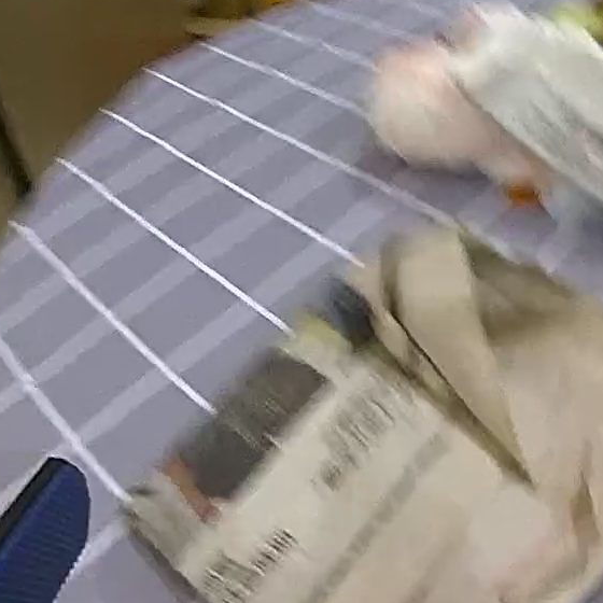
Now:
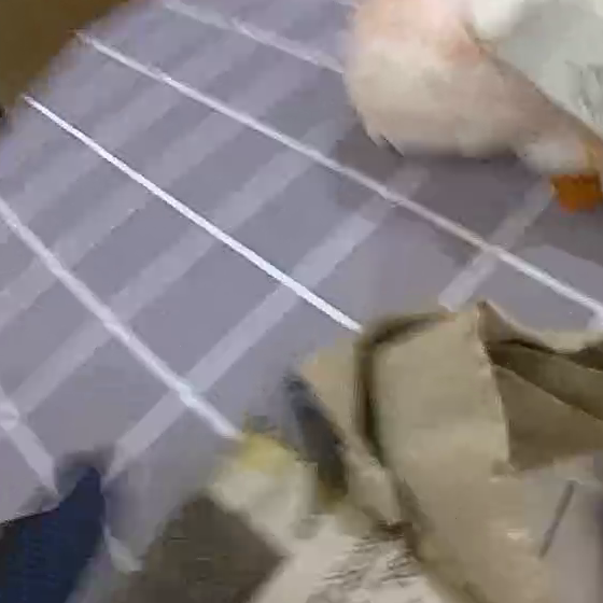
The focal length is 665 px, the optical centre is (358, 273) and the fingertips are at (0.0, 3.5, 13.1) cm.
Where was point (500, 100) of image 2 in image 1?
[474, 130]
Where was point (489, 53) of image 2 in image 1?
[469, 99]
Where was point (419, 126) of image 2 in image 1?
[420, 143]
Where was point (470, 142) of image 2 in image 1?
[452, 157]
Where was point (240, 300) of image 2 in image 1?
[288, 251]
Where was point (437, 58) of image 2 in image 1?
[435, 99]
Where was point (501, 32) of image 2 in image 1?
[477, 87]
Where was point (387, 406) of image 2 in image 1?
[403, 286]
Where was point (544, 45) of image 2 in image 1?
[504, 97]
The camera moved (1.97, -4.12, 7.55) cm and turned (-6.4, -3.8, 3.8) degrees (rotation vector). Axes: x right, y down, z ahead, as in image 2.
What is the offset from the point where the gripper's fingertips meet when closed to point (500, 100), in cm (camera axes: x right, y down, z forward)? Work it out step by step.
Same point in image 1: (474, 130)
Lens distortion: small
With the camera's turn undone = (474, 130) rotated by (6.4, 3.8, -3.8) degrees = (512, 38)
Parallax in y = 38 - 100 = -62 px
Pixels from centre = 38 - 273 = -235 px
Depth = (focal length · move down - pixels from centre · move ahead) / parallax = (665 · (-4.12) - (-235) · 7.55) / (-62) = (-2739.8 - (-1774.25)) / (-62) = -965.55 / (-62) = 15.6 cm
Right of the camera ≈ 3.5 cm
Down from the camera ≈ -4.2 cm
Offset = (right, down, depth) - fingertips = (3.5, -4.2, 15.6) - (0.0, 3.5, 13.1) = (3.5, -7.7, 2.5) cm
Would closing now pinch that exact spot? no
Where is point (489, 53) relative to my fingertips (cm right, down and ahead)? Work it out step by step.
Same point in image 1: (469, 99)
Lens distortion: large, but it mostly cancels out here
With the camera's turn undone = (469, 99) rotated by (6.4, 3.8, -3.8) degrees = (505, 5)
Parallax in y = 5 - 53 = -48 px
Pixels from centre = 5 - 273 = -268 px
Depth = (focal length · move down - pixels from centre · move ahead) / parallax = (665 · (-4.12) - (-268) · 7.55) / (-48) = (-2739.8 - (-2023.4)) / (-48) = -716.4 / (-48) = 14.9 cm
Right of the camera ≈ 3.1 cm
Down from the camera ≈ -5.2 cm
Offset = (right, down, depth) - fingertips = (3.1, -5.2, 14.9) - (0.0, 3.5, 13.1) = (3.1, -8.7, 1.8) cm
Would closing now pinch that exact spot? no
